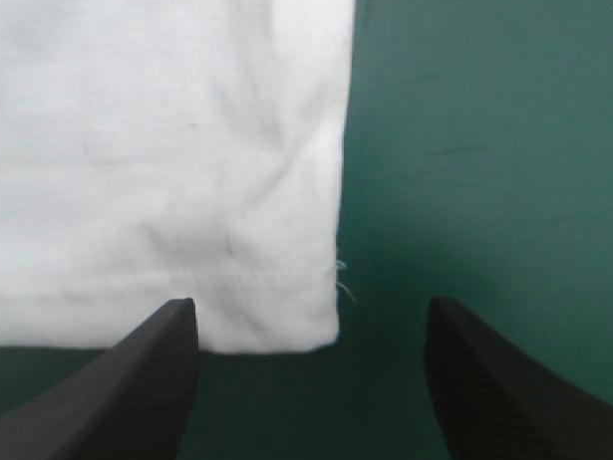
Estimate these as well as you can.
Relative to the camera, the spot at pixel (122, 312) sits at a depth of 14 centimeters.
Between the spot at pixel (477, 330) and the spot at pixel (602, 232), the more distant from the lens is the spot at pixel (602, 232).
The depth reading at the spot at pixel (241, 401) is 15 centimeters.
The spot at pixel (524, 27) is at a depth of 14 centimeters.
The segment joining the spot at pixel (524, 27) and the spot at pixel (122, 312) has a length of 14 centimeters.
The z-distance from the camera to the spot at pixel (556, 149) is 14 centimeters.
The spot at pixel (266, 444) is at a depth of 15 centimeters.
